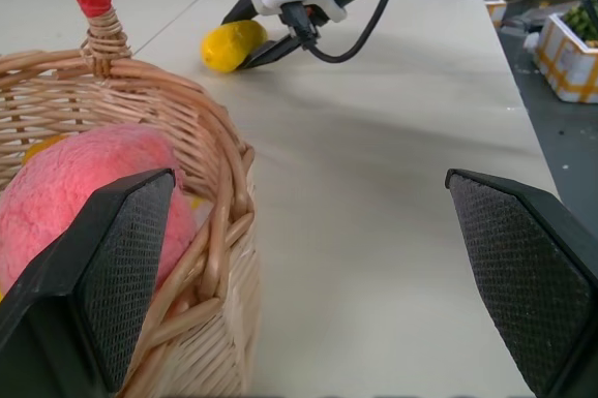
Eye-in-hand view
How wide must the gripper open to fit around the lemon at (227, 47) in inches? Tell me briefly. Probably around 1.6 inches.
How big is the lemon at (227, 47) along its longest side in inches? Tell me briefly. It measures roughly 2.5 inches.
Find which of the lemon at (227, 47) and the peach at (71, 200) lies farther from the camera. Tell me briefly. Farther: the lemon
